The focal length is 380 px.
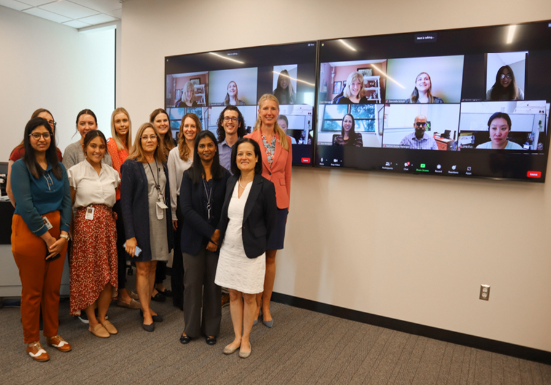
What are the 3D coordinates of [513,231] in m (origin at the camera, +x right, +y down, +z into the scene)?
(1.73, 0.28, 2.74)

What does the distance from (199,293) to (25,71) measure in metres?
4.56

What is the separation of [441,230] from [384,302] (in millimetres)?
780

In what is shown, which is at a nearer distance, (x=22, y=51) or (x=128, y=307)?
(x=128, y=307)

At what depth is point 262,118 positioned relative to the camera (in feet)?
9.78

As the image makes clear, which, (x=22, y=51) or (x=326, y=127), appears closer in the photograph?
(x=326, y=127)

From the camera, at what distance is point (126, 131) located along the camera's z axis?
338 cm

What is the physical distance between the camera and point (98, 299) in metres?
2.93

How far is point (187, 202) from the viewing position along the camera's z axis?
2.63 metres

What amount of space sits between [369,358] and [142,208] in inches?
78.0

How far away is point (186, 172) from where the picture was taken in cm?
267

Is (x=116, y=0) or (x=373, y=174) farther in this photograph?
(x=116, y=0)

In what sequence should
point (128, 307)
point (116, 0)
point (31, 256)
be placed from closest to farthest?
point (31, 256) → point (128, 307) → point (116, 0)

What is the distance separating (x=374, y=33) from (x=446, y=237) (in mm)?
1732

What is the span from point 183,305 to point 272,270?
777mm

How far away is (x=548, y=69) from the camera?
250 centimetres

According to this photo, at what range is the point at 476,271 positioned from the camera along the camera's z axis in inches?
112

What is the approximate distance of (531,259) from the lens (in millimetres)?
2698

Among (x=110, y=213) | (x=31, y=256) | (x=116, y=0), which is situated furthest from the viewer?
(x=116, y=0)

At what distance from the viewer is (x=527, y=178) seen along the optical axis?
2.61m

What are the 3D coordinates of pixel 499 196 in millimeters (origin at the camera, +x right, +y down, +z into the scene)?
(1641, 29, 2757)

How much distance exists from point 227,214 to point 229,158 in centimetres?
83

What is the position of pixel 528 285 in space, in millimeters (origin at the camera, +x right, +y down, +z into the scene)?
(1830, 669, 2715)
